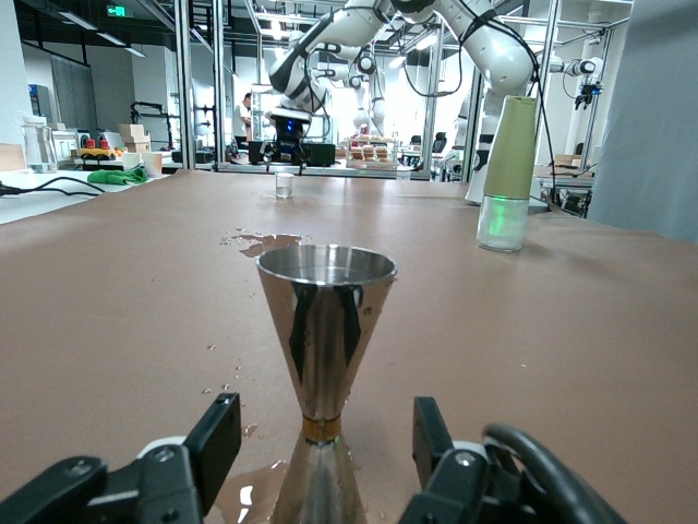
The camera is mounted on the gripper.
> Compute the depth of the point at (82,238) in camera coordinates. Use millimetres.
Approximately 618mm
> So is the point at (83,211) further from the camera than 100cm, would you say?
Nope
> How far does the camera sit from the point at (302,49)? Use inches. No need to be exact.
Approximately 51in
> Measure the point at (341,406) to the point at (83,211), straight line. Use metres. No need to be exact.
Approximately 0.87m
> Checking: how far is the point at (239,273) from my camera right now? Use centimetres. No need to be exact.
Approximately 50cm
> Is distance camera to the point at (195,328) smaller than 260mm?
Nope
